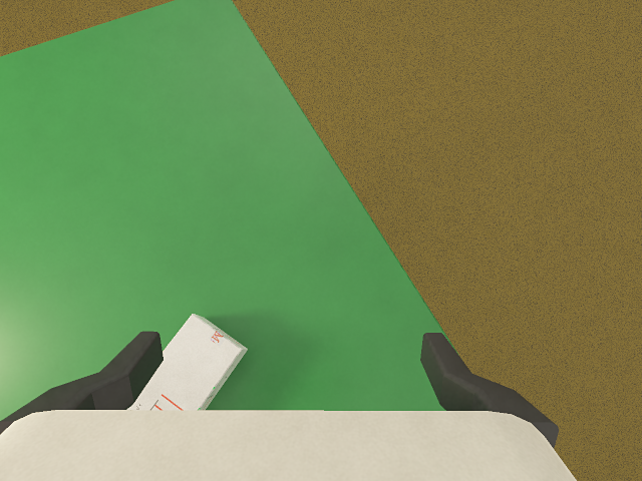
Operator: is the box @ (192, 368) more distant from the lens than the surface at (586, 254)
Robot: No
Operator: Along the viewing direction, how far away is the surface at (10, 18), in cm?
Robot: Roughly 144.8 centimetres
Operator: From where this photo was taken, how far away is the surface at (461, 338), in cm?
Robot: Roughly 119.1 centimetres
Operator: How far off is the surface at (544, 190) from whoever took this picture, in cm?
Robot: Roughly 139.1 centimetres
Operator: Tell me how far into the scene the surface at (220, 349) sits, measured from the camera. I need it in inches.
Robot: Roughly 9.2 inches
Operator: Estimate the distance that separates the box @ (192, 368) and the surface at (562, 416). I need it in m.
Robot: Roughly 1.356 metres
